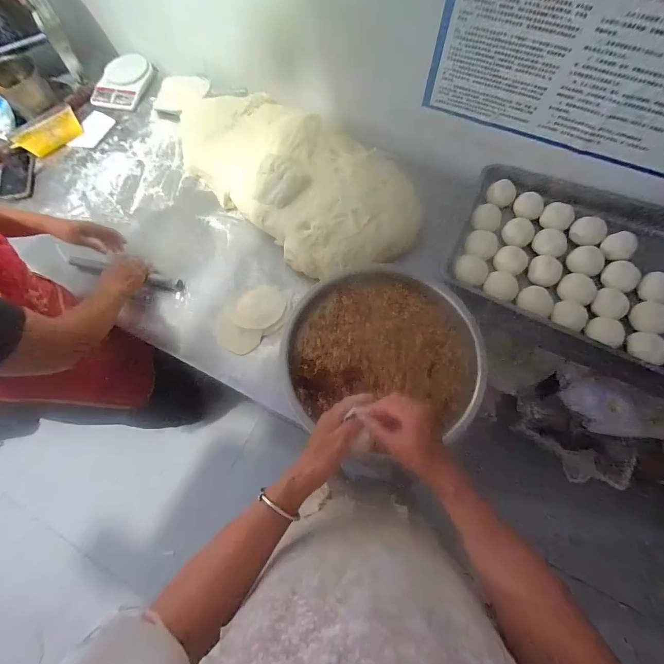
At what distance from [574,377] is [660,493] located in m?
0.451

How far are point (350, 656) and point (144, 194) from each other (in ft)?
3.499

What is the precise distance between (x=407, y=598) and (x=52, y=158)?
1.349 m

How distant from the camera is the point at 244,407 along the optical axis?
52.05 inches

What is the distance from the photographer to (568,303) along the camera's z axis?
2.265ft

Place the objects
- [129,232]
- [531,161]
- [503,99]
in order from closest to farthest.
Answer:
[503,99] < [531,161] < [129,232]

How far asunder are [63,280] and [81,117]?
1.806 ft

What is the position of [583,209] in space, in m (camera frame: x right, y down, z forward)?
(0.617, -0.300, 0.777)

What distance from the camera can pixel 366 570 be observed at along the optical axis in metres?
0.316

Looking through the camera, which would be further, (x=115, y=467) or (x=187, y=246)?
(x=115, y=467)

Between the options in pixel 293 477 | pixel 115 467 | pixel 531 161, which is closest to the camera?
pixel 293 477

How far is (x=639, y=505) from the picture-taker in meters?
0.953

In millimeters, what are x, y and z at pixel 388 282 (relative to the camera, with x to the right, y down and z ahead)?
(124, -109, 698)

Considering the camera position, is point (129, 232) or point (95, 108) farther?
point (95, 108)

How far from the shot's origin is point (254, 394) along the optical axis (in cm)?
70.6

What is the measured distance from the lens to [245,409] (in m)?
1.322

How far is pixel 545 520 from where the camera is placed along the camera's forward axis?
1.064 metres

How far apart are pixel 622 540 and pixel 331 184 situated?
135.9cm

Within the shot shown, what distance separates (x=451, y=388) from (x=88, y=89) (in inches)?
55.96

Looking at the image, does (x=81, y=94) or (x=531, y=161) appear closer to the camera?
(x=531, y=161)

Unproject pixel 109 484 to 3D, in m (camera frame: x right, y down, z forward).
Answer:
(-0.968, 0.661, 1.378)

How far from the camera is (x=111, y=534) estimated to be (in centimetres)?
138.1

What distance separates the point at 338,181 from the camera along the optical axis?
74.9 cm
